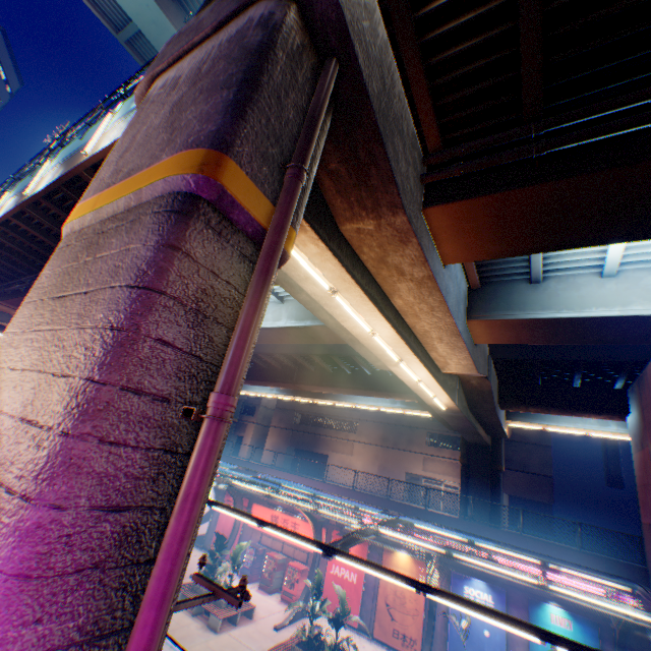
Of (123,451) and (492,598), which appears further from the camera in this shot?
(492,598)

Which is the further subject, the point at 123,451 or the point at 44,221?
the point at 44,221

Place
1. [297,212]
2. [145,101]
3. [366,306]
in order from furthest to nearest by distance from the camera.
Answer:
[366,306], [145,101], [297,212]

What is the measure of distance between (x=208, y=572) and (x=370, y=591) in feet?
31.2

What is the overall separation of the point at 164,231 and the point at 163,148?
1.41 metres

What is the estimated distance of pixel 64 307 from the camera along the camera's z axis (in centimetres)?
319

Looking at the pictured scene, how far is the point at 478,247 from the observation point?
25.0ft

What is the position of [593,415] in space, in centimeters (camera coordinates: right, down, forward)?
(1482, 498, 1800)

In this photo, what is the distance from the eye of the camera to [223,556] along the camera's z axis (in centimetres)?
2298

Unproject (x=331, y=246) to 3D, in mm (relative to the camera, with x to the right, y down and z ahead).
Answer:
(112, -1572, 6492)

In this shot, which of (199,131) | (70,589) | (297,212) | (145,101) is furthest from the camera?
(145,101)

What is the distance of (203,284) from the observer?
3.02 metres

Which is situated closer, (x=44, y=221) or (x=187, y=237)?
(x=187, y=237)

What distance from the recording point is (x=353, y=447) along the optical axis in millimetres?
45406

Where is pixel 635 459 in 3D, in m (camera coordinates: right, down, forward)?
(14.87, 6.42, 15.62)

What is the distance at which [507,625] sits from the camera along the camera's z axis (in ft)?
20.3

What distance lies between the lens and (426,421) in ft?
137

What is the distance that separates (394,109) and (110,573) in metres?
6.96

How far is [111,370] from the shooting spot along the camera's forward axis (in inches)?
94.7

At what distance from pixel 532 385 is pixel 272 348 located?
17.9 m

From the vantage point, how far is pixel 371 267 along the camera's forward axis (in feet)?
25.5

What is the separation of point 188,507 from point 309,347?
21.6 metres

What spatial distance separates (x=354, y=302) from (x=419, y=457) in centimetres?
3783
